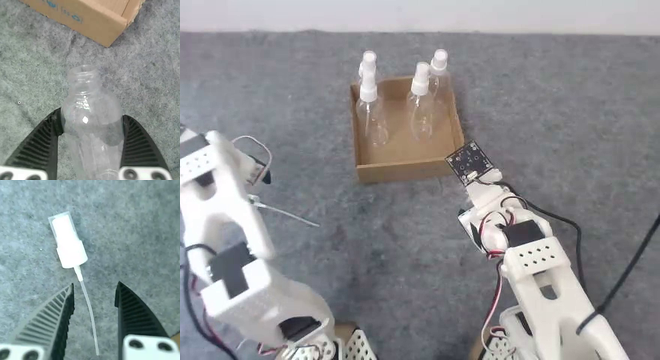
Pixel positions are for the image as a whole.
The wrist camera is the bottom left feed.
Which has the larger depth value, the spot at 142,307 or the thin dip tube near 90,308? The thin dip tube near 90,308
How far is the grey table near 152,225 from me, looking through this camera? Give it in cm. Approx. 15.1 cm
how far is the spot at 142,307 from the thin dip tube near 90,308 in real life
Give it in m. Approx. 0.079 m
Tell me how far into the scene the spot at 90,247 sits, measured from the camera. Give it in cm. Approx. 15.4 cm
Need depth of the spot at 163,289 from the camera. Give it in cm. Approx. 17.1 cm
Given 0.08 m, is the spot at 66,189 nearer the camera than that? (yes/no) No
